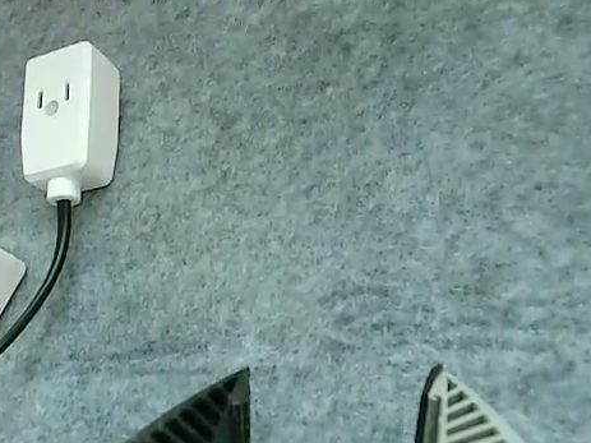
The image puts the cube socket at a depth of 8 in.
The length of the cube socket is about 2 in.
